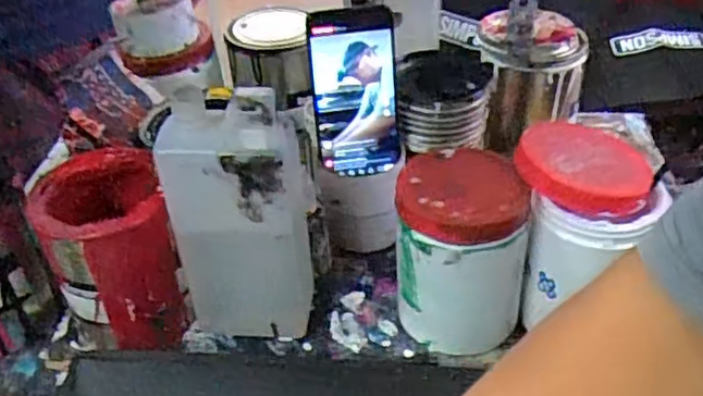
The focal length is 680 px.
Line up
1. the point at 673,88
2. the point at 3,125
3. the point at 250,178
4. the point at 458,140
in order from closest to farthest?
the point at 250,178 < the point at 3,125 < the point at 458,140 < the point at 673,88

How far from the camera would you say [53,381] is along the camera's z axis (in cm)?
58.7

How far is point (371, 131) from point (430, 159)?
0.112m

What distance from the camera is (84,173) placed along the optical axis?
565 mm

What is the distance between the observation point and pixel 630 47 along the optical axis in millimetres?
1805

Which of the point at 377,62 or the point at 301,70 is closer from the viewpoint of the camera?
the point at 377,62

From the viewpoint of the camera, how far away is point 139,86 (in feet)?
2.183

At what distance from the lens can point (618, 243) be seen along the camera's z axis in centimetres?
50.0

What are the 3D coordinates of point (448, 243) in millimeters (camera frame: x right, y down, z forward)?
(69, 32, 484)

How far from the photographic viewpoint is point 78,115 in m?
0.612

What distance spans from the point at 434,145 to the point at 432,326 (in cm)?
19.3

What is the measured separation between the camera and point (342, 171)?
649 mm

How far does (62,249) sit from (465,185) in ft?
1.002

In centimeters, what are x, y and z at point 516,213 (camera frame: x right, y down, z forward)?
(11.7, 1.1, 48.8)

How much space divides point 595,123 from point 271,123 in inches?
21.03

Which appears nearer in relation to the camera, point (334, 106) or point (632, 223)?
point (632, 223)

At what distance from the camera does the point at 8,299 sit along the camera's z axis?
58.6 centimetres

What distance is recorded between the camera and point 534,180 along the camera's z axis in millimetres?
510

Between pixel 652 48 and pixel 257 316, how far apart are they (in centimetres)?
159.8

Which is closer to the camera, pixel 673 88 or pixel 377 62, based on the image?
pixel 377 62

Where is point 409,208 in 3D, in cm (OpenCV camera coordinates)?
(4.3, 0.8, 50.0)

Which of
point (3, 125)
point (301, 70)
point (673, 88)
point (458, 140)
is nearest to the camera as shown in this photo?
point (3, 125)

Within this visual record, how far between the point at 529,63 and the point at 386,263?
0.251m
